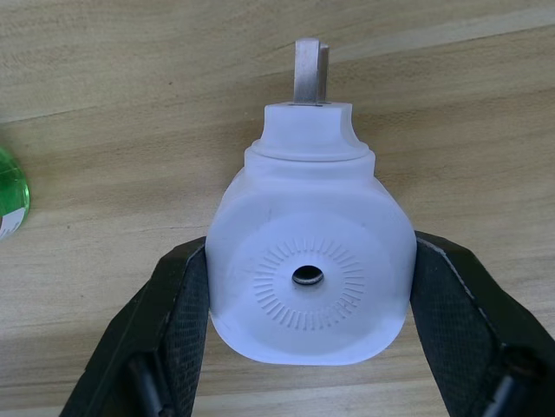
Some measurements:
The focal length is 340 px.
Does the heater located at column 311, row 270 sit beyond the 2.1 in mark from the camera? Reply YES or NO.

YES.

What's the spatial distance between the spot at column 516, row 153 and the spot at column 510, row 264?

About 1.7 in.

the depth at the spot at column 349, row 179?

About 3.2 in.

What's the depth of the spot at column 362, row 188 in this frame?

About 3.2 in.

